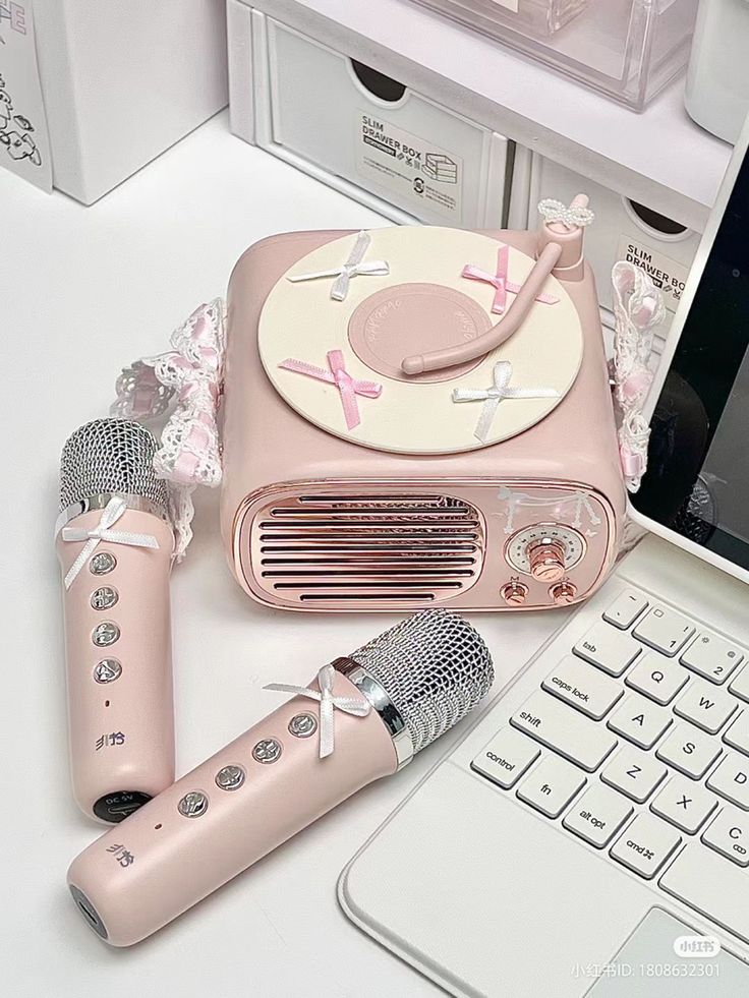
1. So how far is the microphone with white bow seen at column 282, row 775 from the white circular turntable disc seen at column 416, row 327?
(A) 13 in
(B) 7 in
(B) 7 in
2. Which is larger in absolute terms, the a key seen at column 564, row 730 or the microphone with white bow seen at column 282, row 775?
(A) the a key
(B) the microphone with white bow
(B) the microphone with white bow
3. Before I go further, how long is the white circular turntable disc?
(A) 4 in
(B) 8 in
(C) 32 in
(D) 16 in
(A) 4 in
4. What's the distance from my viewpoint to the pink ribbon bow seen at column 339, row 382?
(A) 30 in
(B) 44 in
(C) 64 in
(D) 94 in
(A) 30 in
5. From the camera, how far is the retro radio speaker body seen at column 417, row 421?
(A) 50 in
(B) 18 in
(C) 30 in
(D) 11 in
(C) 30 in
